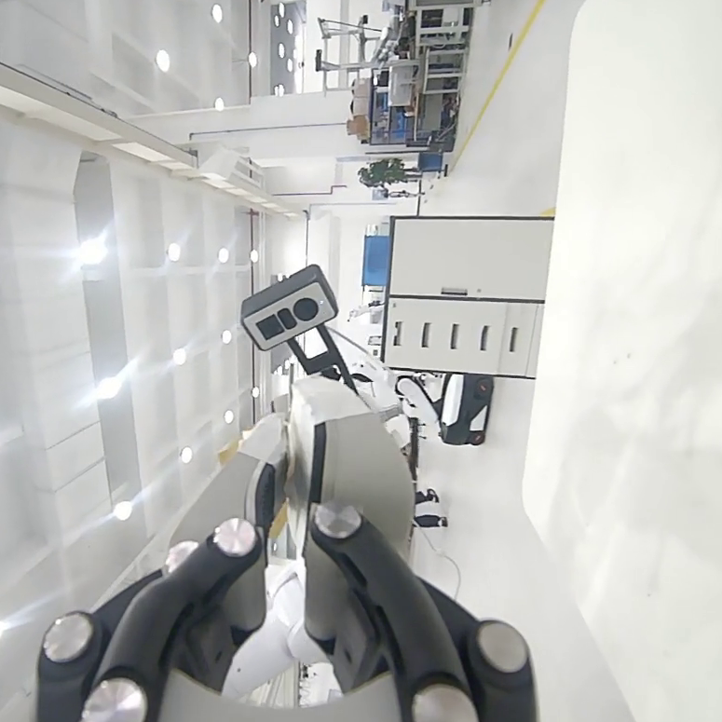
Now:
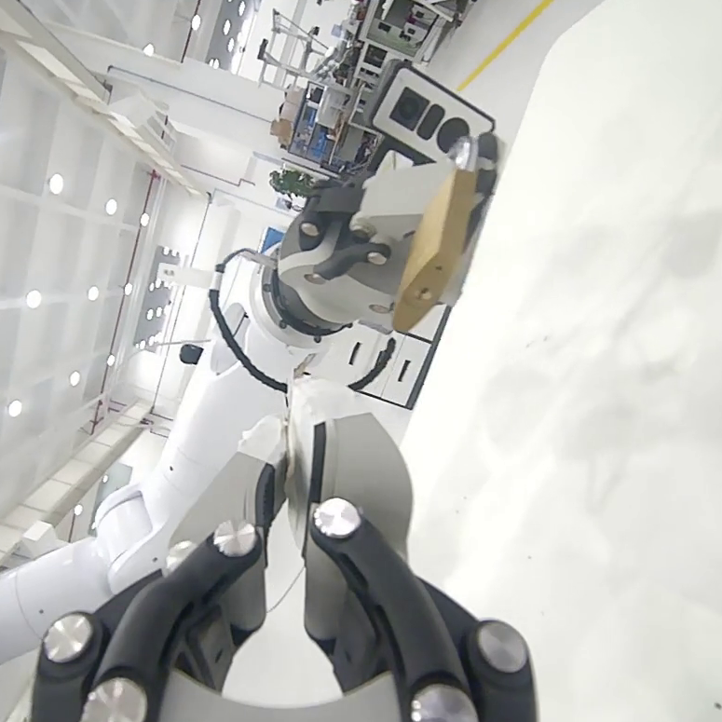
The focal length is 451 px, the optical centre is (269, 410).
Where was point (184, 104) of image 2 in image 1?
[262, 140]
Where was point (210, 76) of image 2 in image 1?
[278, 105]
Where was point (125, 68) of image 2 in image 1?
[203, 130]
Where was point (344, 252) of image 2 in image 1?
hidden
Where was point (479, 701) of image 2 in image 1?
on the gripper
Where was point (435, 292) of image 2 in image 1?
moved
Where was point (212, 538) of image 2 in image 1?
on the gripper
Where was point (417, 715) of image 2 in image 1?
on the gripper
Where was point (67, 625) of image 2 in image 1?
on the gripper
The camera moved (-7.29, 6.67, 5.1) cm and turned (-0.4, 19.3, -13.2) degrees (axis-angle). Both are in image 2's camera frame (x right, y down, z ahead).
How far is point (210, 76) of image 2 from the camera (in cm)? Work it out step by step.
Same point in image 1: (278, 105)
Lens distortion: too large to triangulate
Depth by eye ~ 459.1 cm
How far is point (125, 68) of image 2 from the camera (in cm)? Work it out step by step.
Same point in image 1: (203, 130)
Lens distortion: too large to triangulate
Depth by eye ~ 440.9 cm
